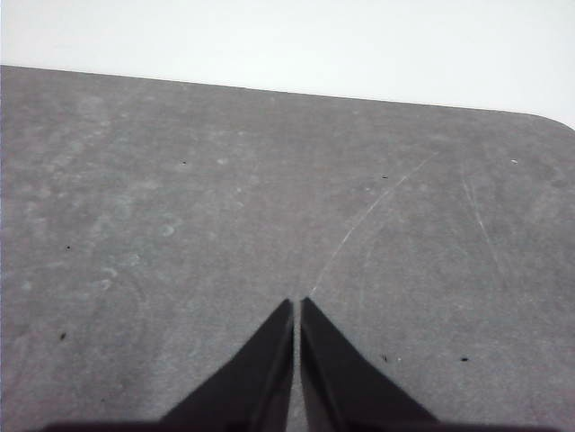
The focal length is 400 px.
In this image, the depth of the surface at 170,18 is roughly 25 in.
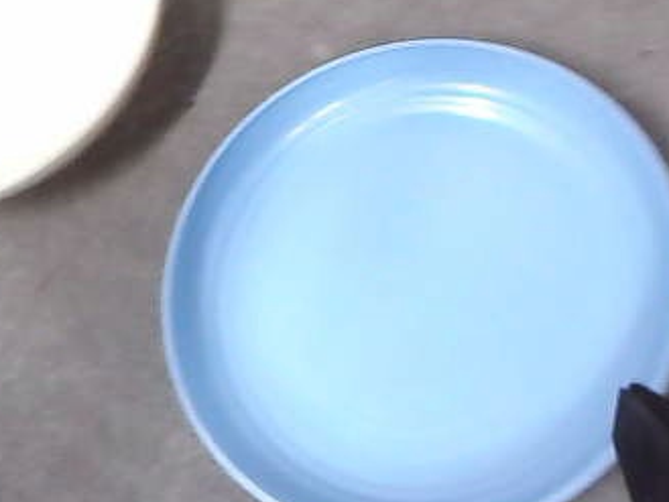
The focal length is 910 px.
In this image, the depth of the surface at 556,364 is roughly 14 in.
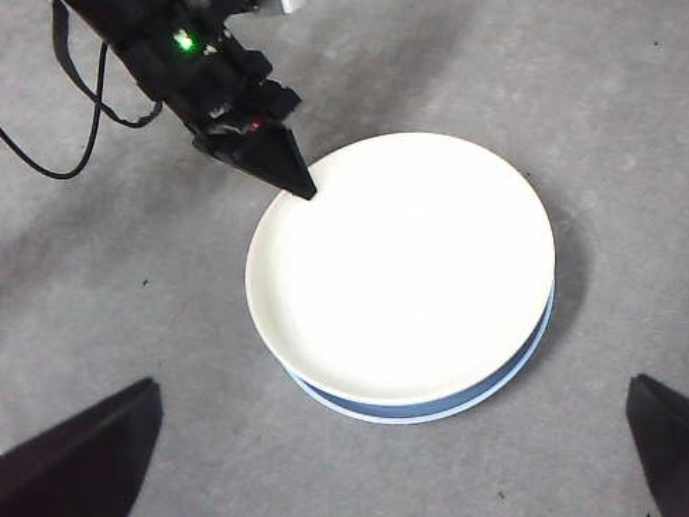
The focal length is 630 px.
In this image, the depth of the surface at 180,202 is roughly 22 in.
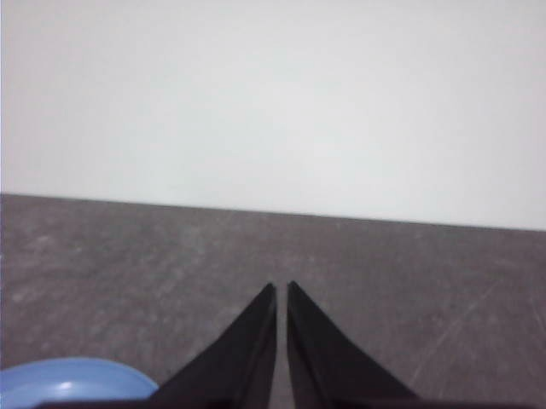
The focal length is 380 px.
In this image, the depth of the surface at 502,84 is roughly 25 in.
